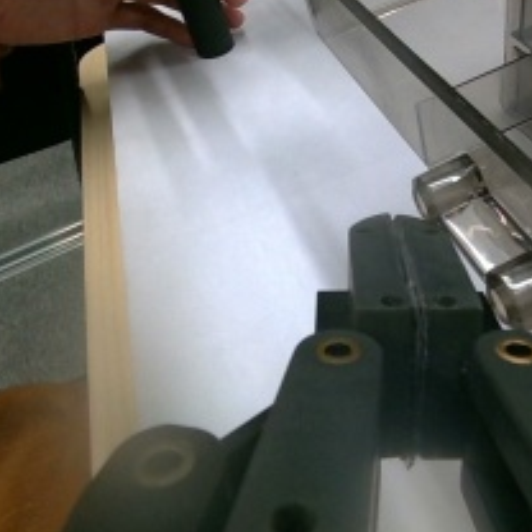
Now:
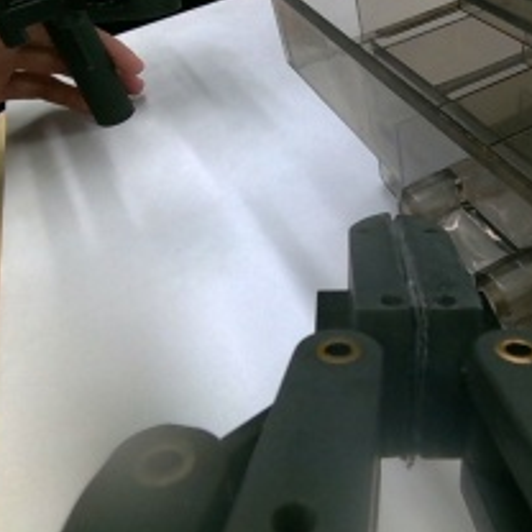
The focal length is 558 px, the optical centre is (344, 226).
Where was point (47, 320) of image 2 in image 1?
[169, 235]
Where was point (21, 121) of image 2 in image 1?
[121, 52]
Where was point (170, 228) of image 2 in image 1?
[284, 154]
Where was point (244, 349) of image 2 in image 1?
hidden
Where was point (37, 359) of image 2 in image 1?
[164, 269]
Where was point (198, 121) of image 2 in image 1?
[301, 54]
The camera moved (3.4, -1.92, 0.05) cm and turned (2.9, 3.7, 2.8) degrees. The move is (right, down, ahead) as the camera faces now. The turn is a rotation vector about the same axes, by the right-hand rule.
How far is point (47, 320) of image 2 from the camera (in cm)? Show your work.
In image 1: (169, 235)
Lens distortion: small
Without the rotation = (169, 235) rotated by (-2.9, -3.7, -2.8) degrees = (129, 273)
Parallax in x = 129 - 47 = 82 px
Pixels from centre = 129 - 344 = -215 px
Depth = (focal length * move right - pixels from centre * move ahead) / parallax = (558 * 3.4 - (-215) * 0.05) / 82 = (1897.2 - (-10.75)) / 82 = 1907.95 / 82 = 23.3 cm
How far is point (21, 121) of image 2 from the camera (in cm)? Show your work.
In image 1: (121, 52)
Lens distortion: small
Without the rotation = (121, 52) rotated by (-2.9, -3.7, -2.8) degrees = (74, 90)
Parallax in x = 74 - 21 = 53 px
Pixels from centre = 74 - 344 = -270 px
Depth = (focal length * move right - pixels from centre * move ahead) / parallax = (558 * 3.4 - (-270) * 0.05) / 53 = (1897.2 - (-13.5)) / 53 = 1910.7 / 53 = 36.1 cm
